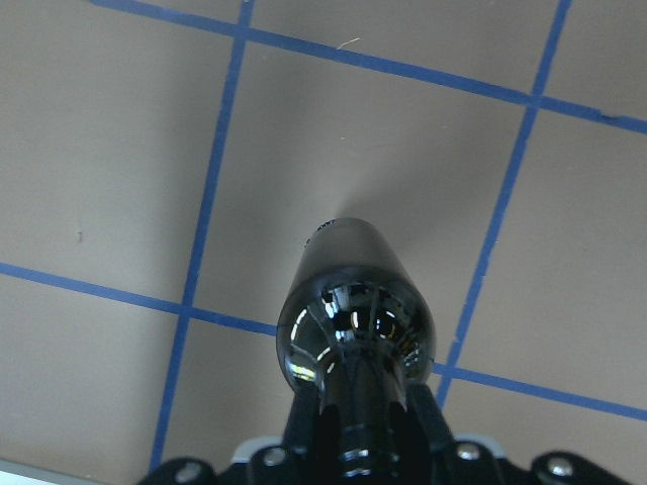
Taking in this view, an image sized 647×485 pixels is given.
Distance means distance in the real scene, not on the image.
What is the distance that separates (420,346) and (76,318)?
1.121ft

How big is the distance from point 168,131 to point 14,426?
1.045 ft

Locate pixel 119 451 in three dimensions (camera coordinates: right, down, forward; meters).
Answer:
(-0.198, 0.201, 0.441)

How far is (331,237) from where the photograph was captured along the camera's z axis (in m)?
0.316

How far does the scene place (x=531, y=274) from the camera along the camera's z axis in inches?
15.76

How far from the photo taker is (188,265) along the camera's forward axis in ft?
1.337

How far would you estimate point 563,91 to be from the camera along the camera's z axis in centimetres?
37.4

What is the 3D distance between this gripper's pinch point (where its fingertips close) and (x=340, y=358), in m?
0.028

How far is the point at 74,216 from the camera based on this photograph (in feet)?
1.322

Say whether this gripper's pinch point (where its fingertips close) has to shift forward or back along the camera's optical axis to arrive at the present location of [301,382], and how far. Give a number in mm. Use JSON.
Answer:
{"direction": "forward", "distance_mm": 44}

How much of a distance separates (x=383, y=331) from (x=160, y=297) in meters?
0.277

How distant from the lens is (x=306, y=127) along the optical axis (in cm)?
38.5

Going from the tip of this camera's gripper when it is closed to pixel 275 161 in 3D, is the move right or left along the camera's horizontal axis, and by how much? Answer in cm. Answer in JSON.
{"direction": "left", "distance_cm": 5.6}

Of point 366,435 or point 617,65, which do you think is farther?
point 617,65

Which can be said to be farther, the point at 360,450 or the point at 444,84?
the point at 444,84

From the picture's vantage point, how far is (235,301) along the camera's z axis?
0.412 m

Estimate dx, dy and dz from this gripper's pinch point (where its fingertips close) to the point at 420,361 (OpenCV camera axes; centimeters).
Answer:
(2.9, -0.6, 4.8)

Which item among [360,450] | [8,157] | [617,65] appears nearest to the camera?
[360,450]

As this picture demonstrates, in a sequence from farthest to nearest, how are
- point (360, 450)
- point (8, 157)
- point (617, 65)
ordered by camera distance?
1. point (8, 157)
2. point (617, 65)
3. point (360, 450)

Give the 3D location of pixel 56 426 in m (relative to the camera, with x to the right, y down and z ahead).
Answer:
(-0.258, 0.177, 0.438)

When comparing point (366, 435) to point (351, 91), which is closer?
point (366, 435)

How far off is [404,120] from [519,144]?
9.6 cm

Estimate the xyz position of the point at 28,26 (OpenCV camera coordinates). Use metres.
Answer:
(-0.244, -0.173, 0.377)

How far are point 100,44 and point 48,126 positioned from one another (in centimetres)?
8.2

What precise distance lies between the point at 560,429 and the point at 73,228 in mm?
471

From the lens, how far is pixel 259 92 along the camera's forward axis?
0.381 metres

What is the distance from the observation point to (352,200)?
39.4cm
